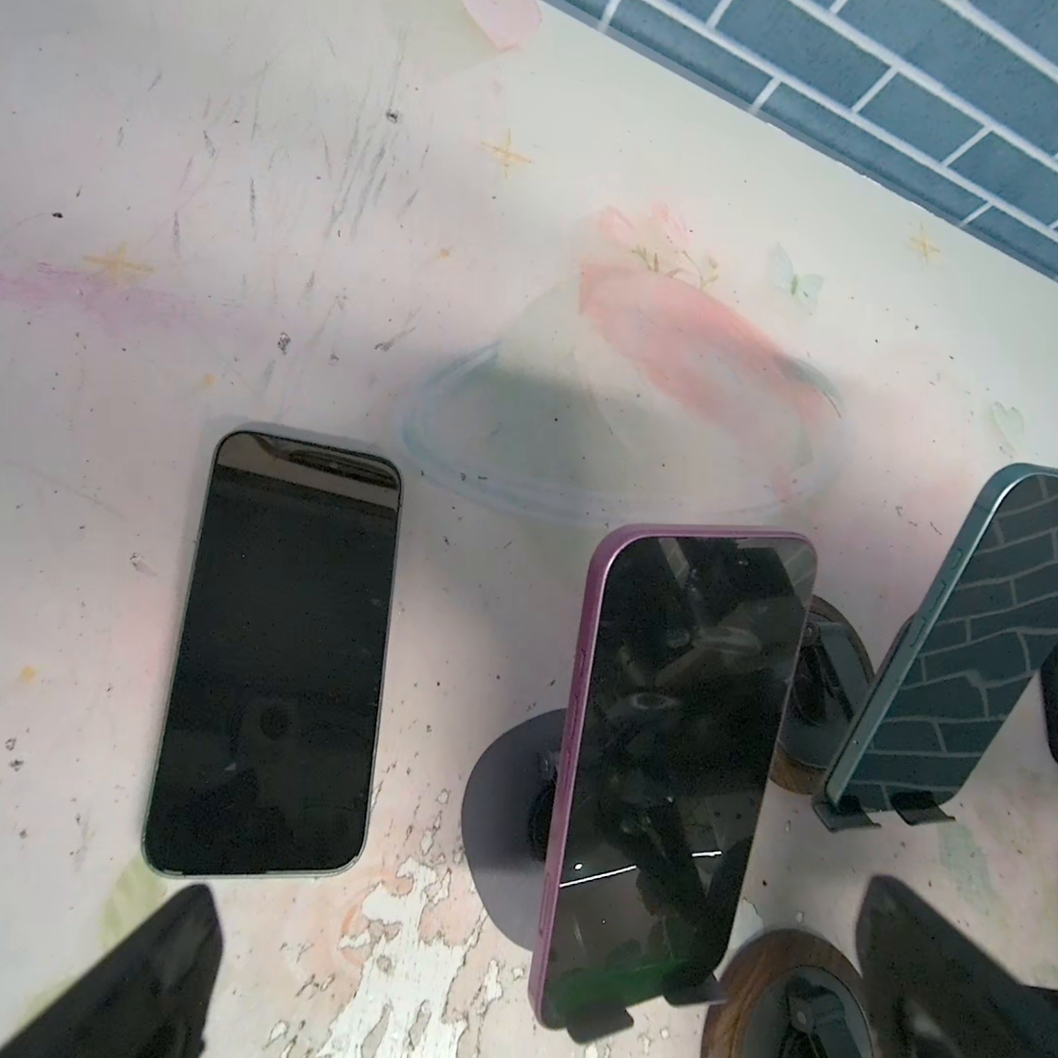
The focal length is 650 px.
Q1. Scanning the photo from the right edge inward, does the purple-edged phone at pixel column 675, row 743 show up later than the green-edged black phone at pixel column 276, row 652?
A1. no

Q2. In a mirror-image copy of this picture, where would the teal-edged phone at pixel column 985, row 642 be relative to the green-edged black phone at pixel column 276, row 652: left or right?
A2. left

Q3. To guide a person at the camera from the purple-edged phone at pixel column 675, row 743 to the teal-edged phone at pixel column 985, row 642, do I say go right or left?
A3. right

